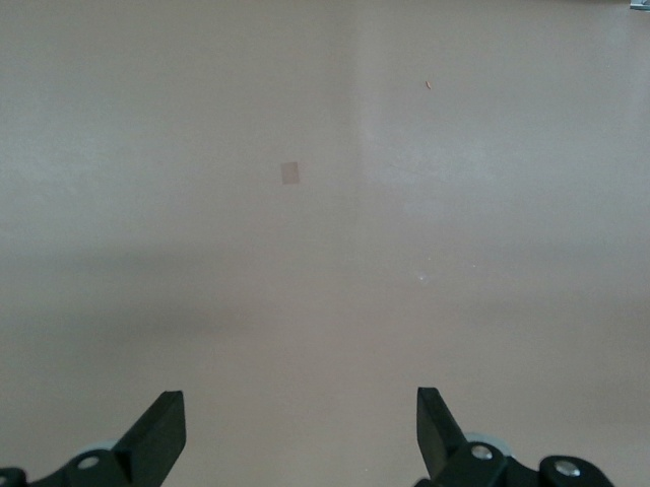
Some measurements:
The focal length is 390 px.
Camera distance of point x=123, y=321? Answer in centimetres. Answer: Approx. 55 cm.
What's the distance to point x=409, y=271 from the camera position? Answer in centimetres. Answer: Approx. 58 cm.
From this vantage point, how far off is point x=510, y=82? Answer in centimetres. Answer: Approx. 55 cm.
